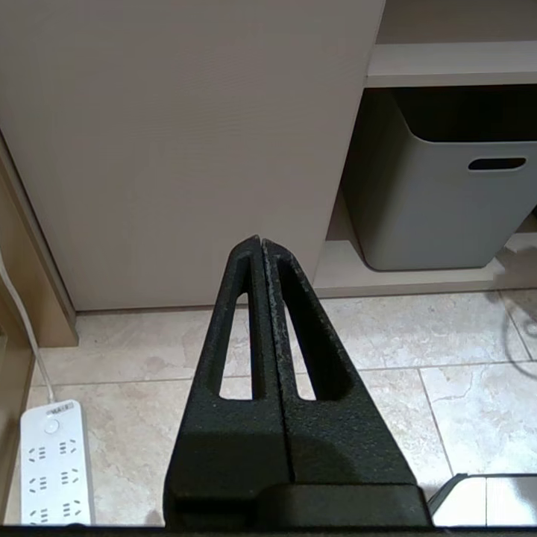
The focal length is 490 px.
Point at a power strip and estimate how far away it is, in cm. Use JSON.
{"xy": [54, 450], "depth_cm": 69.0}
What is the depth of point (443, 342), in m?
0.826
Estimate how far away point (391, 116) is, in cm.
68.7
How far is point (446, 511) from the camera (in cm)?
44.4
